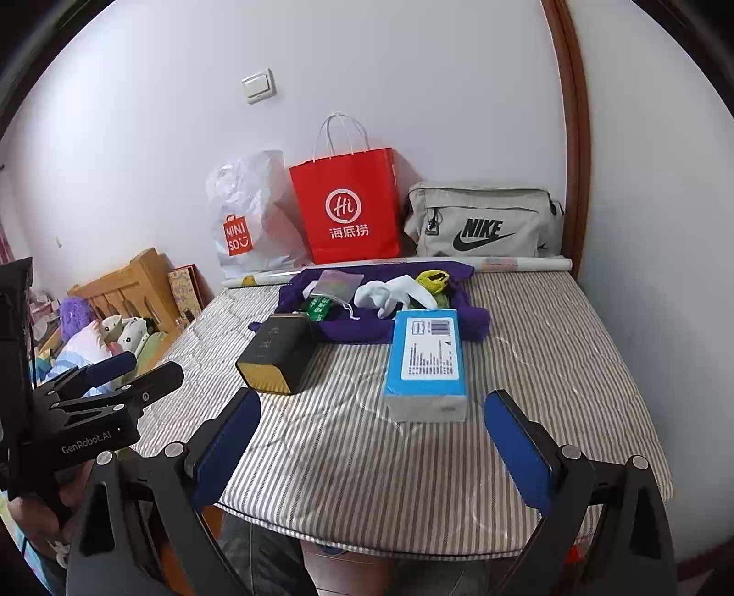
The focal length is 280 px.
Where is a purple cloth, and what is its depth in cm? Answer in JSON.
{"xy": [363, 328], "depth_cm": 44.1}
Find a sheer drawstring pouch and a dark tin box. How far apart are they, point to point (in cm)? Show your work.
Sheer drawstring pouch: at (335, 284), depth ≈ 54.6 cm
Dark tin box: at (280, 355), depth ≈ 36.5 cm
Difference across the image ≈ 12.3 cm
Depth difference = 54.6 - 36.5 = 18.1 cm
Distance = √(difference across the image² + depth difference²) = √(12.3² + 18.1²) = 21.9 cm
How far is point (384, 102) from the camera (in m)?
0.549
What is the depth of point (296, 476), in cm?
27.9
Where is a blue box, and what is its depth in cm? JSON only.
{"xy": [427, 362], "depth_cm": 32.0}
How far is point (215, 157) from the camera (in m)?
0.663
